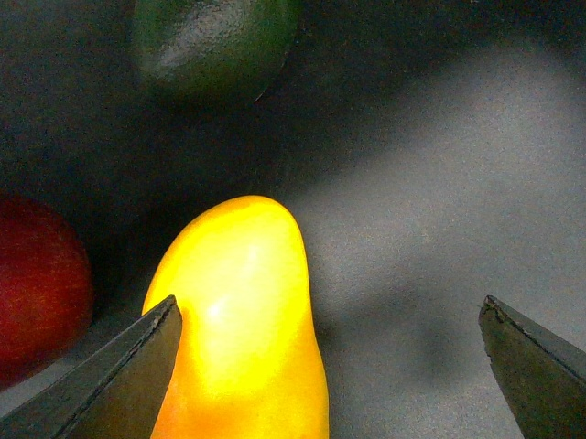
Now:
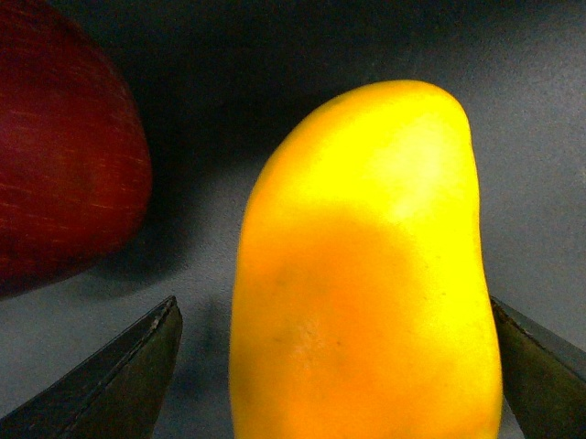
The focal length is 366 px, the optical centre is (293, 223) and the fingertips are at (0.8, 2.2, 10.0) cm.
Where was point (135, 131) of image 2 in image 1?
[71, 264]
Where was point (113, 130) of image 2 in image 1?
[49, 273]
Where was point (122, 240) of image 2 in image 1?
[73, 340]
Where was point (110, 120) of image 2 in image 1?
[47, 267]
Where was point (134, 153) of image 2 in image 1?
[69, 282]
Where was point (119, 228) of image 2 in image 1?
[65, 336]
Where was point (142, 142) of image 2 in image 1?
[77, 269]
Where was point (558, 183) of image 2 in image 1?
[406, 246]
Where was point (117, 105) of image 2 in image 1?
[53, 252]
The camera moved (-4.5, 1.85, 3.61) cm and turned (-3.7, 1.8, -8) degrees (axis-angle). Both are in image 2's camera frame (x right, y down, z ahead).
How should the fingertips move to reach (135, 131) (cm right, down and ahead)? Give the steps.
In image 1: (71, 264)
Lens distortion: small
With the camera's turn undone = (71, 264) rotated by (3.7, -1.8, 8) degrees = (54, 208)
Disparity in x = 54 - 135 = -81 px
Pixels from centre = 54 - 293 = -239 px
Depth = (focal length * move right - pixels from centre * move ahead) / disparity = (366 * (-4.5) - (-239) * 3.61) / (-81) = (-1647 - (-862.79)) / (-81) = -784.21 / (-81) = 9.7 cm
Right of the camera = (x - centre x) * depth / focal length = (135 - 293) * 9.7 / 366 = -4.2 cm
Down from the camera = (y - centre y) * depth / focal length = (131 - 223) * 9.7 / 366 = -2.4 cm
From the fingertips = (right, down, depth) - fingertips = (-4.2, -2.4, 9.7) - (0.8, 2.2, 10.0) = (-5.0, -4.6, -0.3) cm
Would closing now pinch that exact spot? no
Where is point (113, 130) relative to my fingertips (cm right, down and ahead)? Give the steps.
In image 1: (49, 273)
Lens distortion: small
With the camera's turn undone = (49, 273) rotated by (3.7, -1.8, 8) degrees = (30, 214)
Disparity in y = 214 - 130 = 84 px
Pixels from centre = 214 - 223 = -9 px
Depth = (focal length * move down - pixels from centre * move ahead) / disparity = (366 * 1.85 - (-9) * 3.61) / 84 = (677.1 - (-32.49)) / 84 = 709.59 / 84 = 8.4 cm
Right of the camera = (x - centre x) * depth / focal length = (113 - 293) * 8.4 / 366 = -4.1 cm
Down from the camera = (y - centre y) * depth / focal length = (130 - 223) * 8.4 / 366 = -2.1 cm
From the fingertips = (right, down, depth) - fingertips = (-4.1, -2.1, 8.4) - (0.8, 2.2, 10.0) = (-4.9, -4.3, -1.6) cm
Would closing now pinch that exact spot? no
